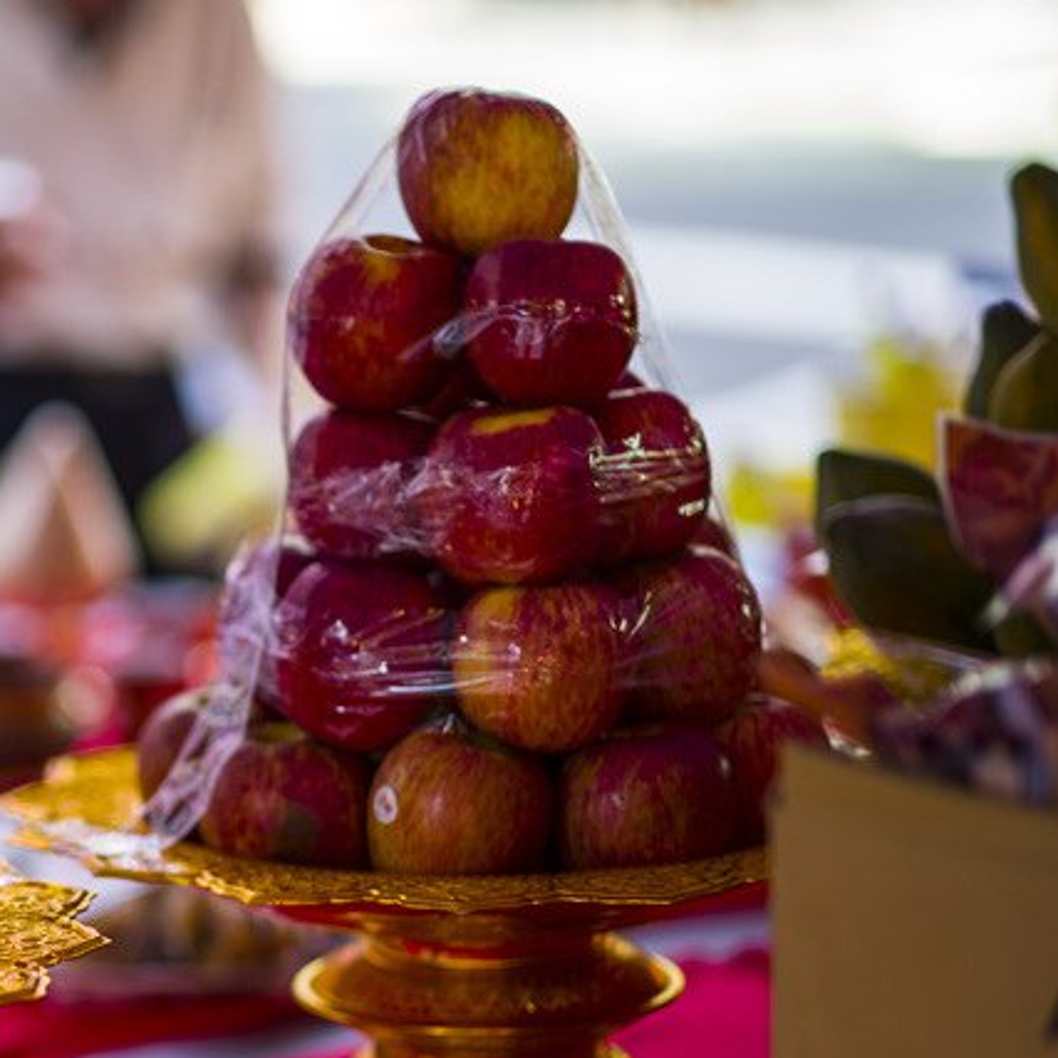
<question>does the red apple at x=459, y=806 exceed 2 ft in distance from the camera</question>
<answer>Yes.</answer>
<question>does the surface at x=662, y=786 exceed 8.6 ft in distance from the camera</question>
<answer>No.</answer>
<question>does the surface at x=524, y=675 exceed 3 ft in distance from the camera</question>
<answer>Yes.</answer>
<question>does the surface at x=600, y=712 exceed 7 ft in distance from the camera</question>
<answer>No.</answer>
